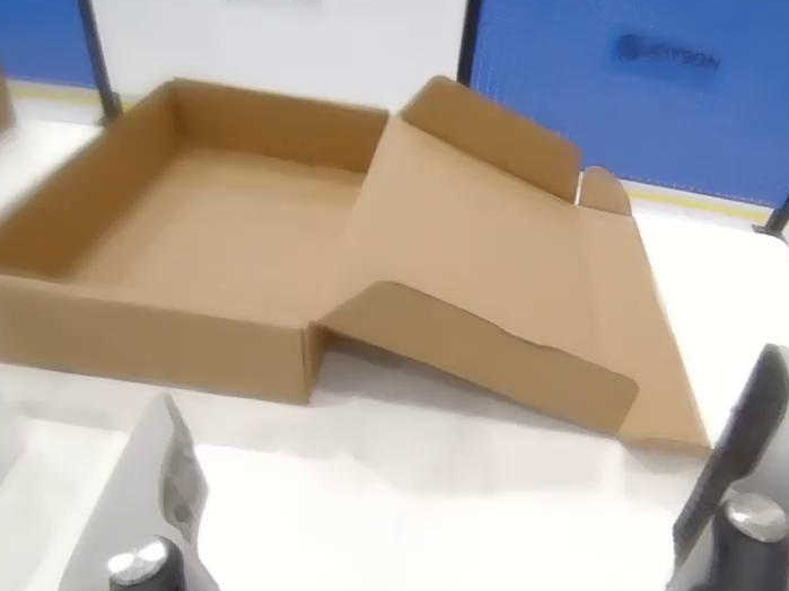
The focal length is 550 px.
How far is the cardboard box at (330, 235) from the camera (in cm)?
43.0
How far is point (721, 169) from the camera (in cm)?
234.3
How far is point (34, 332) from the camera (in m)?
0.309
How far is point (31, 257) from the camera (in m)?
0.361
